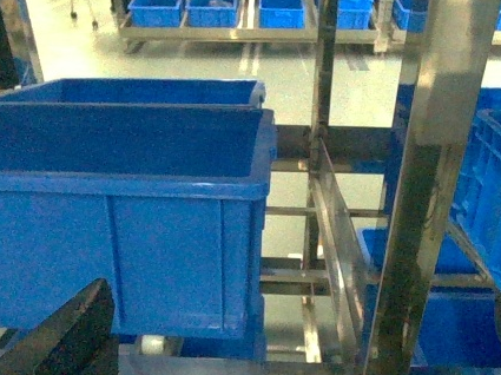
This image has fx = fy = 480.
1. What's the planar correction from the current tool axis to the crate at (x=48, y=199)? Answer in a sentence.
To center the crate at (x=48, y=199) on the tool axis, the gripper moves 20.2 cm to the left and 16.0 cm down.
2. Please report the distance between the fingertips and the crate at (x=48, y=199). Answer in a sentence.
The separation between the fingertips and the crate at (x=48, y=199) measures 37.9 cm.
